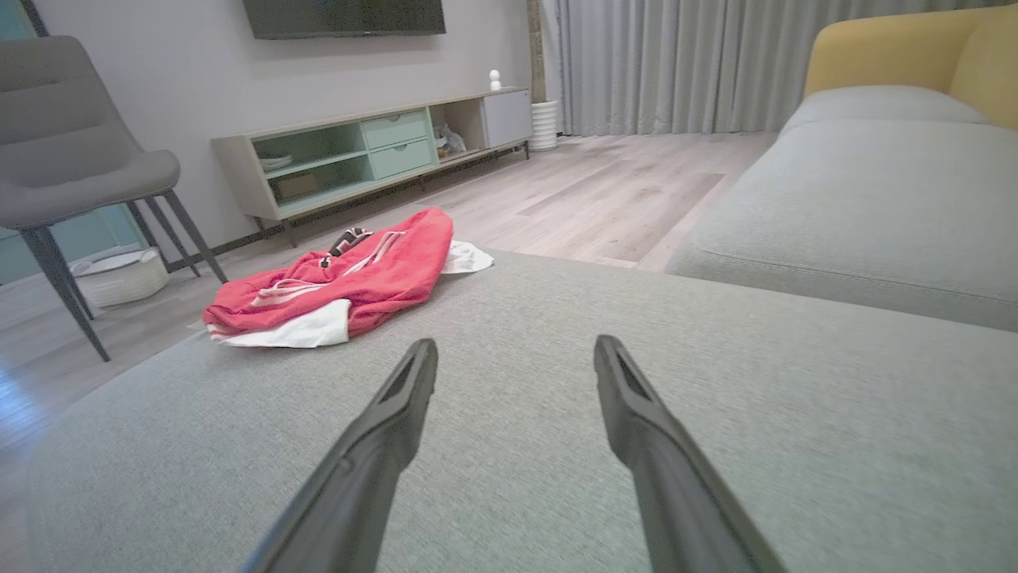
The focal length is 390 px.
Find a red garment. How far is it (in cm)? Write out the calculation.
Pixel: (270, 297)
Endpoints: (223, 334), (448, 251)
Size in the image = √((448 - 223)² + (334 - 251)²) = 240 px
Real size ≈ 21.5 cm
Distance from the camera = focal length × real size / size in the image = 390 × 21.5 / 240 = 34.9 cm
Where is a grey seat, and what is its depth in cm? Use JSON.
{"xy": [79, 168], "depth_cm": 121.6}
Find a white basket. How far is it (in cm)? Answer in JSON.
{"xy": [125, 277], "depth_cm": 145.9}
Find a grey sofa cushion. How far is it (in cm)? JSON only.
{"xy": [843, 403], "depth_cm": 20.8}
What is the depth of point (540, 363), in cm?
27.3
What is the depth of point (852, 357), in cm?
24.1
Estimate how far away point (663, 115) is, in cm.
327.6
